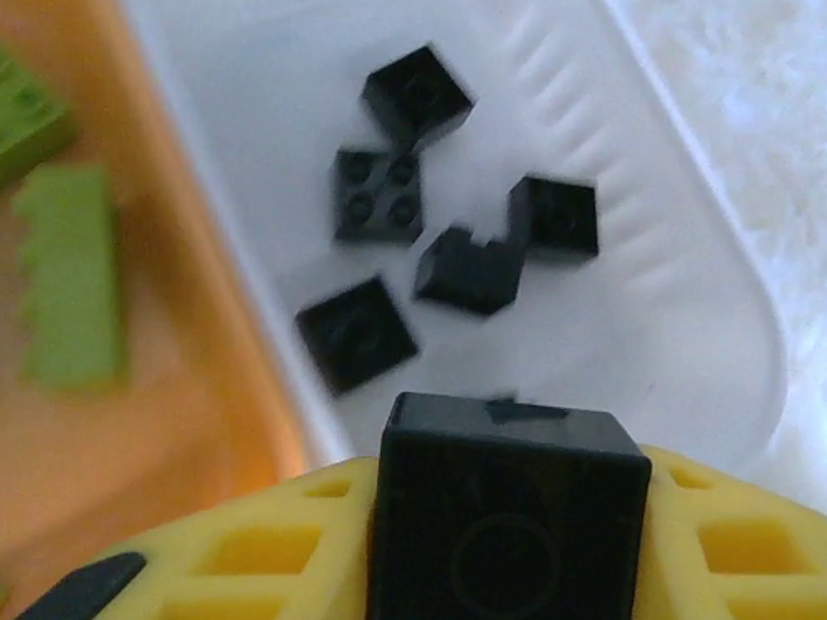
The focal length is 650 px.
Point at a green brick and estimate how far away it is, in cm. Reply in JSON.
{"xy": [65, 199], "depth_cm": 18.8}
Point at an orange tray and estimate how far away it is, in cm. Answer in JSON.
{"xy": [76, 472], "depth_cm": 19.5}
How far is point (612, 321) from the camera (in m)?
0.279
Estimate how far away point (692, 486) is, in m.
0.080
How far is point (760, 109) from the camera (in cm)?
35.7
